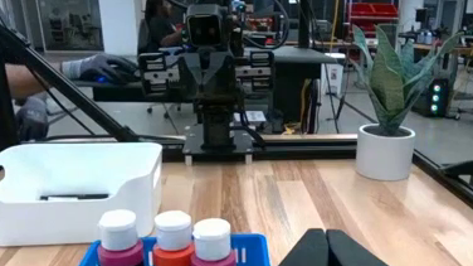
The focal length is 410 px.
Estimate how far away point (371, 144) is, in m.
0.678
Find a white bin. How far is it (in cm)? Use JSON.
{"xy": [112, 168], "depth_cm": 56.8}
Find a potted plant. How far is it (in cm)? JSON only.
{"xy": [394, 77], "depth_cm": 63.1}
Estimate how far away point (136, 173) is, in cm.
57.5
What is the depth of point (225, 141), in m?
0.752
